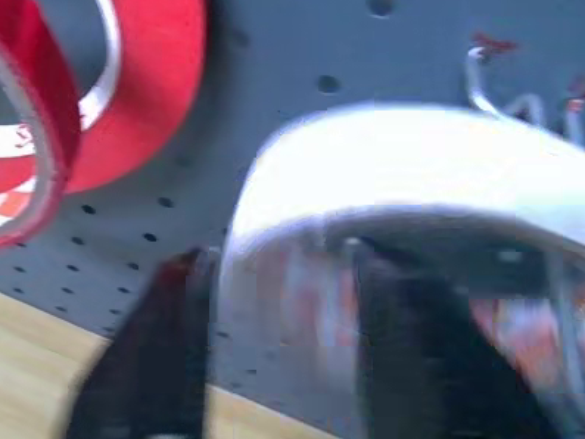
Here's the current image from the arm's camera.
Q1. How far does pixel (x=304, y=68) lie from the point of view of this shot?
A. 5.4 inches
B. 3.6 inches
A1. A. 5.4 inches

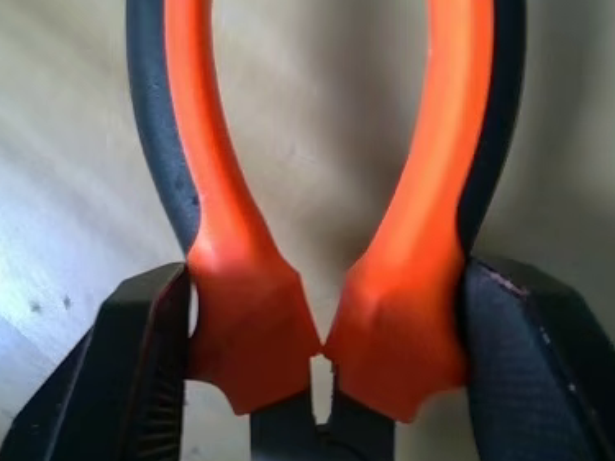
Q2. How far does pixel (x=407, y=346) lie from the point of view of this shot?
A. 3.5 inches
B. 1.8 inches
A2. A. 3.5 inches

